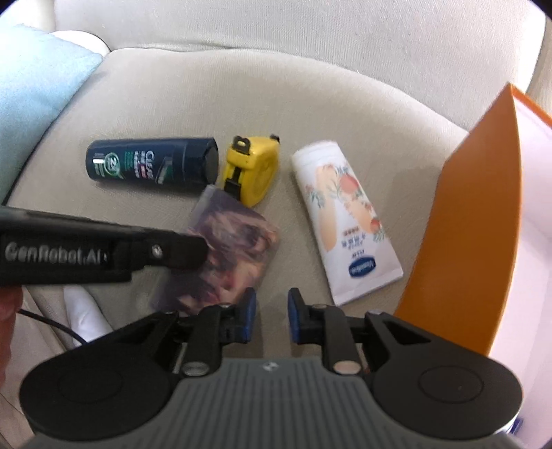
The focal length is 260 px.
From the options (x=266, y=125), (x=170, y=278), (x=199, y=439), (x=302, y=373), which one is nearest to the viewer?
(x=199, y=439)

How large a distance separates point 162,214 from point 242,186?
0.241 ft

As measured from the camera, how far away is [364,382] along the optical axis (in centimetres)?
5.0

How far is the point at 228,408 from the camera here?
43 mm

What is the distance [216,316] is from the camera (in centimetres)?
8.5

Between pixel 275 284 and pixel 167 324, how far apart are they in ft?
0.296

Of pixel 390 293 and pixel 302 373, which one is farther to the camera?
pixel 390 293

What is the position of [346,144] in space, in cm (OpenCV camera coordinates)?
(5.5, -7.6, 20.6)

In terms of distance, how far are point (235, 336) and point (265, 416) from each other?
4.7 cm

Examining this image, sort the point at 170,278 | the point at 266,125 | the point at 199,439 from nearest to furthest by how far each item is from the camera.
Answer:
the point at 199,439 < the point at 170,278 < the point at 266,125

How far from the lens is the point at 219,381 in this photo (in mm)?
51

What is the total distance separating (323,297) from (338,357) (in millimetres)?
98

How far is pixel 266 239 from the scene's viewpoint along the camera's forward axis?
15.7 cm

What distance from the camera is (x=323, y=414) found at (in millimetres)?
41

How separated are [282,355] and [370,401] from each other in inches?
4.28

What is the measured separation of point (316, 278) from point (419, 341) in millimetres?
98

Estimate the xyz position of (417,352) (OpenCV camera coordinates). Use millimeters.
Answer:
(38, 33, 58)

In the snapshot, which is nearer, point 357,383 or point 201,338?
point 357,383

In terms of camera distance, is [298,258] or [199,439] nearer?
[199,439]

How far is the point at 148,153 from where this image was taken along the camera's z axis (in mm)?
159

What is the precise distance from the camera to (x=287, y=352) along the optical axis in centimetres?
14.5

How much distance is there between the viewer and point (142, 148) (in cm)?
16.0

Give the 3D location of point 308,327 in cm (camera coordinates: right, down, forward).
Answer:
(1.0, 3.4, 8.9)
